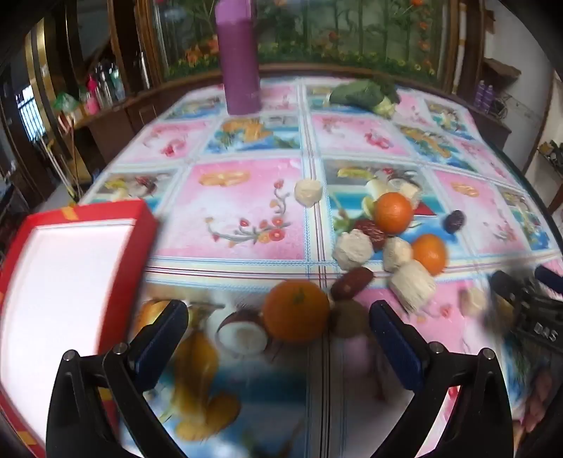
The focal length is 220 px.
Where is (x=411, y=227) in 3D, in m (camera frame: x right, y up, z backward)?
(0.112, 0.009, -0.159)

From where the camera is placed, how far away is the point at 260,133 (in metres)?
0.270

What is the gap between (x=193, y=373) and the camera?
101 mm

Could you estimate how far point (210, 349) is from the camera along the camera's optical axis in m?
0.110

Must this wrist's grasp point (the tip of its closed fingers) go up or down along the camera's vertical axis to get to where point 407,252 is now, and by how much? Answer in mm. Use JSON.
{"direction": "up", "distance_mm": 25}

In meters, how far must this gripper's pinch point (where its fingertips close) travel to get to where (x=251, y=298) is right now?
0.017

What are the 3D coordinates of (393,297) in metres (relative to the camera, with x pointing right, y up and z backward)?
(0.075, -0.038, -0.124)

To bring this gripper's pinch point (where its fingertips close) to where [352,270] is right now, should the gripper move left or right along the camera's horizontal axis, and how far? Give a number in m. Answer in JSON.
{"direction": "right", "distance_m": 0.045}

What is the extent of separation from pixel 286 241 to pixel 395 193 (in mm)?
89

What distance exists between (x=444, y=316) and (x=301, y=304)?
0.106 m

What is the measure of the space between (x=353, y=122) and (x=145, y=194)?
311mm

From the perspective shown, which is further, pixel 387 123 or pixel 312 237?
pixel 387 123

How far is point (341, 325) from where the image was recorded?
4.13 inches

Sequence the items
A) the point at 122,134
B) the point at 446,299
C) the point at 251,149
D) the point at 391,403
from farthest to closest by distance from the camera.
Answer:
the point at 122,134 → the point at 251,149 → the point at 446,299 → the point at 391,403

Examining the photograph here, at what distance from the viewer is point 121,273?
0.371 feet

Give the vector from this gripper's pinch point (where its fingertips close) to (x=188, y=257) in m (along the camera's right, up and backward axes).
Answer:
(-0.068, 0.021, -0.022)

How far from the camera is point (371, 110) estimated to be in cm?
32.4

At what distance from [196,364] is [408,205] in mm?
173

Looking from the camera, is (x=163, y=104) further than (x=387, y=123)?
Yes

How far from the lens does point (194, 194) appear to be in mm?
196

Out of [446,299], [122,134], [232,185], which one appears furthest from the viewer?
[122,134]

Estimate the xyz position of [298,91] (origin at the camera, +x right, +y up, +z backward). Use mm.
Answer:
(40, 304, -376)

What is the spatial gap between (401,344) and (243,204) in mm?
155

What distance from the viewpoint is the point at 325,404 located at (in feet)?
0.290

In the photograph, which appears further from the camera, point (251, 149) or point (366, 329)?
point (251, 149)

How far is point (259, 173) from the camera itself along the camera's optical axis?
21.0 cm

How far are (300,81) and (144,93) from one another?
115.7 centimetres
